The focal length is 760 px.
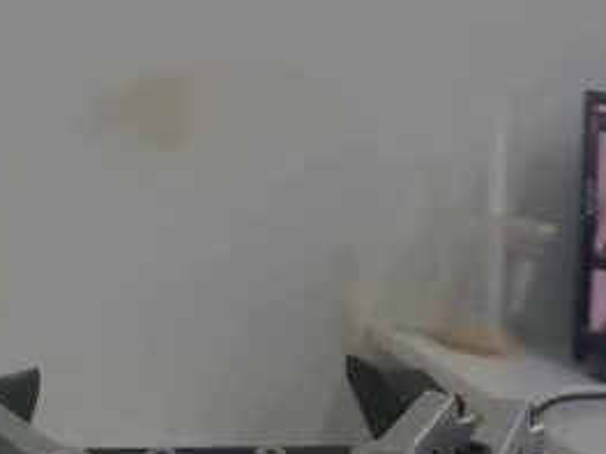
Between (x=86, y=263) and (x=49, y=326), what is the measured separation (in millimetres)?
66

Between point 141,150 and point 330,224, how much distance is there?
20.1 centimetres

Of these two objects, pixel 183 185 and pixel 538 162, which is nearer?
pixel 183 185

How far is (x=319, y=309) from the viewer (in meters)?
0.769

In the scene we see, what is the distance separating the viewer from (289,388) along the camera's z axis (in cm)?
76.9

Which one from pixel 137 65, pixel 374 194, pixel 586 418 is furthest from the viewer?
pixel 374 194

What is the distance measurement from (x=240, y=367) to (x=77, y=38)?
0.348 m

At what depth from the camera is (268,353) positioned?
75.5 centimetres

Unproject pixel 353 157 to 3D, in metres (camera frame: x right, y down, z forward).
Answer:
(0.046, -0.068, 0.761)

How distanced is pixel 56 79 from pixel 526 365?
0.489 meters

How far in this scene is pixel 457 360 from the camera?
69.3 centimetres

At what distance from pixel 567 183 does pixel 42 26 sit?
0.560 meters

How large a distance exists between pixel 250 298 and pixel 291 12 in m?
0.274

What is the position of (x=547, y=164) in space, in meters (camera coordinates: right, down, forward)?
(0.247, -0.065, 0.843)

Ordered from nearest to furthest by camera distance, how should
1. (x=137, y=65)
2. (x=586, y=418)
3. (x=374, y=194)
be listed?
(x=586, y=418) → (x=137, y=65) → (x=374, y=194)

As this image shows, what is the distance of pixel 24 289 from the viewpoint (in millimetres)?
656

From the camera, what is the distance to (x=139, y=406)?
0.711 m

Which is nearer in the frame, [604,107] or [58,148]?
[58,148]

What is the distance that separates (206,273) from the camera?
0.720m

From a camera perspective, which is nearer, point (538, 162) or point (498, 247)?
point (498, 247)

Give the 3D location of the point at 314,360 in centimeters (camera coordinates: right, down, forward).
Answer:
(0.8, 13.2, 77.5)

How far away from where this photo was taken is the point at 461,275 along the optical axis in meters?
0.746

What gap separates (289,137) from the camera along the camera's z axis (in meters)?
0.733
